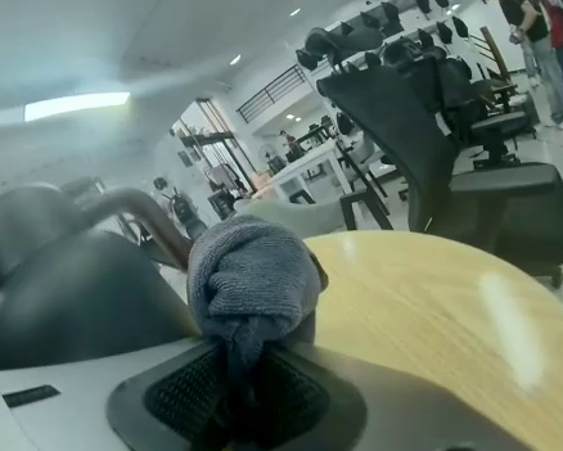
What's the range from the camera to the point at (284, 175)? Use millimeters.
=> approximately 1583 mm
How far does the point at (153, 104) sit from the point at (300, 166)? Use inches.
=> approximately 110.5 in
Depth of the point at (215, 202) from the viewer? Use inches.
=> approximately 175.4 in
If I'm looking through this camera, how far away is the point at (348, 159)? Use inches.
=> approximately 62.2 in
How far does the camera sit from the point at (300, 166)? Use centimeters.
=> approximately 151.9 cm
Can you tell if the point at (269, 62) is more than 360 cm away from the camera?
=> yes
